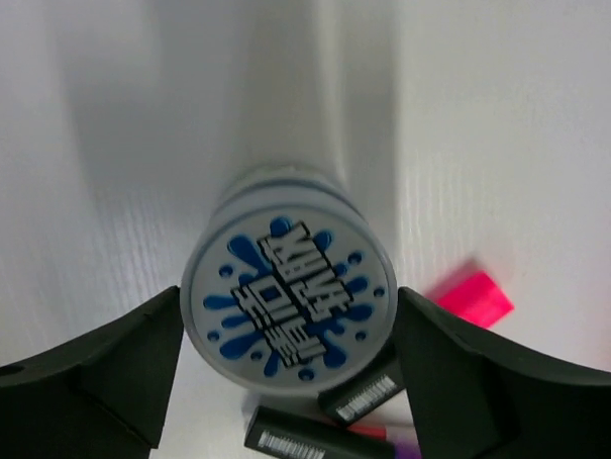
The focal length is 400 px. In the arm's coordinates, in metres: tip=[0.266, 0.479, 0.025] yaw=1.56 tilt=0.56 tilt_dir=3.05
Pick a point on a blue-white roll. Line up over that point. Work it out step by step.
Blue-white roll: at (288, 303)
Spot straight below the gripper: (287, 295)
Error right in the image: about -0.001 m
Error up in the image: about 0.012 m, ignoring height (the point only appears below the landing spot because of the viewpoint)
Image right, in the arm's axes = (cos(yaw), sin(yaw)) = (cos(1.56), sin(1.56)) = (0.011, 1.000)
Image up, in the arm's axes = (-sin(yaw), cos(yaw)) = (-1.000, 0.011)
Move = error right * image right + error up * image up = -0.001 * (0.011, 1.000) + 0.012 * (-1.000, 0.011) = (-0.012, -0.001) m
Goal = tip + move = (0.266, 0.479) + (-0.012, -0.001) = (0.254, 0.478) m
Length of the move = sqrt((-0.012)^2 + (-0.001)^2) = 0.012 m
Lined up already (within 0.02 m)? 0.012 < 0.02, so yes
